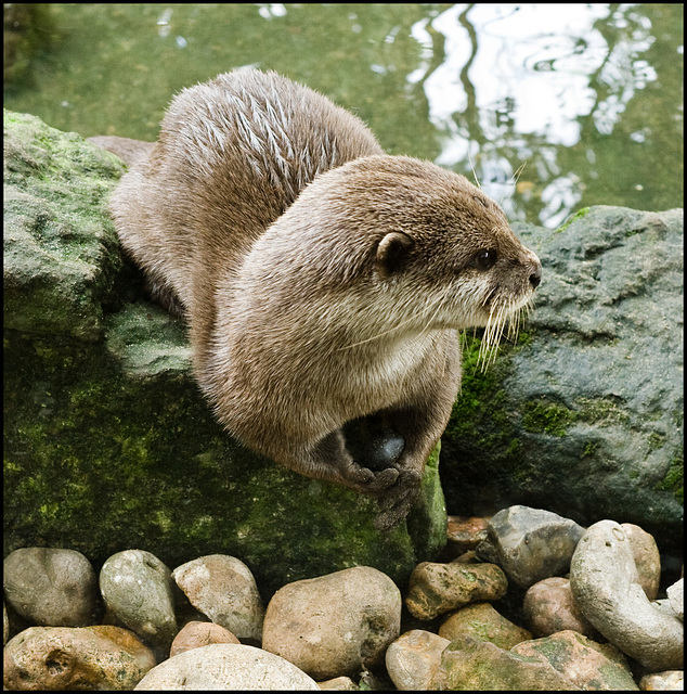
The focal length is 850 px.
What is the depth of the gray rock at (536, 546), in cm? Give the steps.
Opposite edges: (487, 526), (571, 561)
Physical span ≈ 29.0 cm
Span in the image = √((571 - 487)² + (561 - 526)²) = 91 px
Depth = focal length · physical span / span in the image = 850 · 29.0 / 91 = 270.9 cm
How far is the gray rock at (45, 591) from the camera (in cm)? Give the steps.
Opposite edges: (3, 587), (98, 587)
Physical span ≈ 28.3 cm
Span in the image = 98 - 3 = 95 px
Depth = focal length · physical span / span in the image = 850 · 28.3 / 95 = 253.2 cm
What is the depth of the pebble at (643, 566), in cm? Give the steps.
Opposite edges: (630, 523), (653, 599)
Physical span ≈ 25.4 cm
Span in the image = √((653 - 630)² + (599 - 523)²) = 79 px
Depth = focal length · physical span / span in the image = 850 · 25.4 / 79 = 273.3 cm
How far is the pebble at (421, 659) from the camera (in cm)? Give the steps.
Opposite edges: (385, 659), (440, 659)
Physical span ≈ 15.3 cm
Span in the image = 440 - 385 = 55 px
Depth = focal length · physical span / span in the image = 850 · 15.3 / 55 = 236.5 cm
